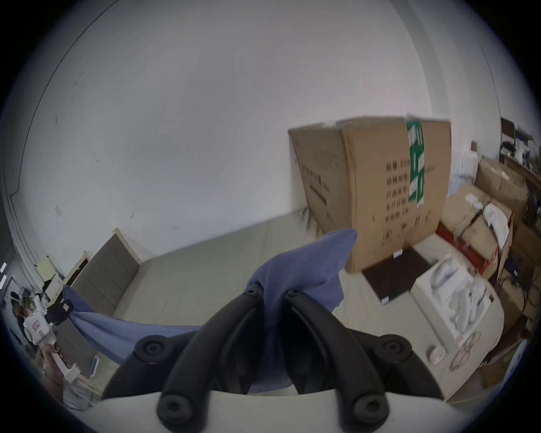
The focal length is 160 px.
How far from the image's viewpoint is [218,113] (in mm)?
760

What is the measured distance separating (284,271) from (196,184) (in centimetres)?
98.2

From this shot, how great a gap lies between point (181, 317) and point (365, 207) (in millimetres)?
840

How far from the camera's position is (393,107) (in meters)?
0.764

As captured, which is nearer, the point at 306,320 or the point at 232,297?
the point at 306,320

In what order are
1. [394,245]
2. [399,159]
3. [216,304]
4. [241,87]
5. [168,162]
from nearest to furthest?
[399,159] → [394,245] → [216,304] → [241,87] → [168,162]

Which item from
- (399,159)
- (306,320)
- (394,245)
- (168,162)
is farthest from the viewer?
(168,162)

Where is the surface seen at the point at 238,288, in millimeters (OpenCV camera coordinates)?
(-139, 312, 650)

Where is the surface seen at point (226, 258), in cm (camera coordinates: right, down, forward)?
(-24.7, 23.1, 86.3)

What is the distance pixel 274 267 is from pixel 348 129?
1.183 feet

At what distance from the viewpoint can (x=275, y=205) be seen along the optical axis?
105.7 centimetres

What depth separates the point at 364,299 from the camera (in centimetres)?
43.7

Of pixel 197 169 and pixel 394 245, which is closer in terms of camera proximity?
pixel 394 245

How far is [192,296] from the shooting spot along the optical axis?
2.188ft

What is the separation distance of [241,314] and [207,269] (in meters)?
0.859

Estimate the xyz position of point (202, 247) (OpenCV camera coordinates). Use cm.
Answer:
(-47.2, 21.1, 104.1)

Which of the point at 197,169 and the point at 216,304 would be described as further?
the point at 197,169

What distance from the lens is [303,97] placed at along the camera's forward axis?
29.62 inches

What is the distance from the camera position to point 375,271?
50.7cm

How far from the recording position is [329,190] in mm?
559

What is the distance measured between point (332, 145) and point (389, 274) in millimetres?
494

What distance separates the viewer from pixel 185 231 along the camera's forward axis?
42.36 inches

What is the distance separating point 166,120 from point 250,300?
1074 millimetres
